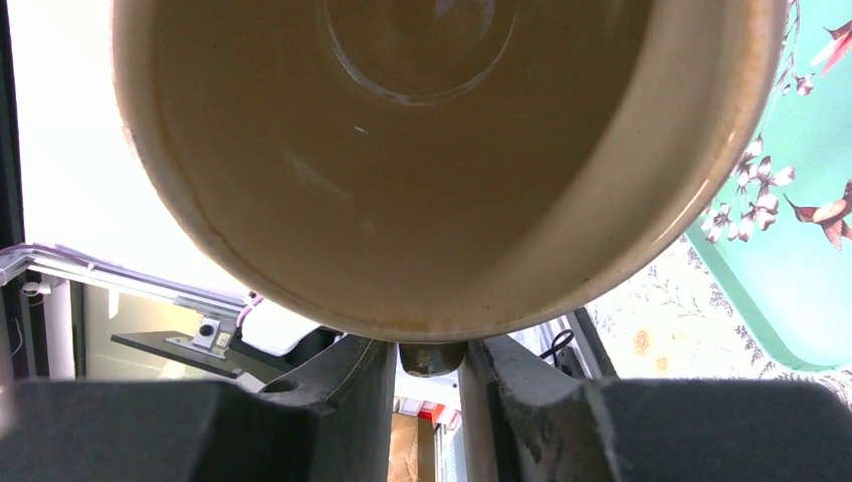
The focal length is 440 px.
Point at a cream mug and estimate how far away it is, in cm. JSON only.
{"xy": [433, 161], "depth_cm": 11.4}
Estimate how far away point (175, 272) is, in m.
0.814
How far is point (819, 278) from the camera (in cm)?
34.1
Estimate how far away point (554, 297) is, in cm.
8.4
